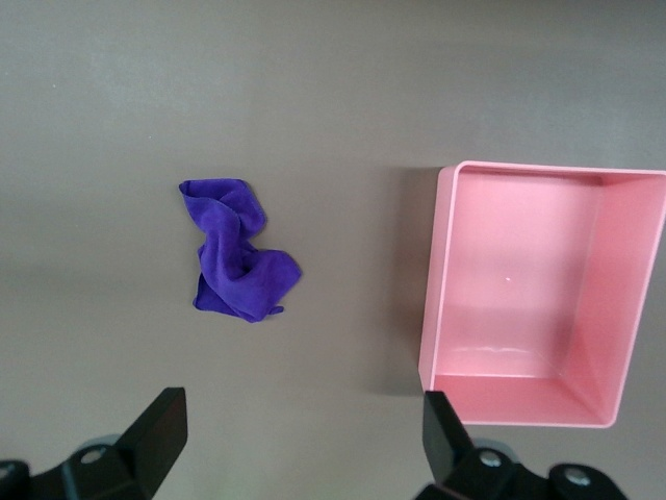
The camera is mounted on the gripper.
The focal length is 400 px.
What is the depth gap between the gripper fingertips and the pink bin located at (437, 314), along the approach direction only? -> approximately 0.309 m
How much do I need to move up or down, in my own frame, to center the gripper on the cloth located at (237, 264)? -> 0.003 m up
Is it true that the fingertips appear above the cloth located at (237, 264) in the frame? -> no
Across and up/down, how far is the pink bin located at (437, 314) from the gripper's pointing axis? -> 0.135 m right, 0.050 m down
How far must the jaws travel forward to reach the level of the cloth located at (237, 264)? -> approximately 0.355 m
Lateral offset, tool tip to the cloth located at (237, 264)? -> 0.111 m left
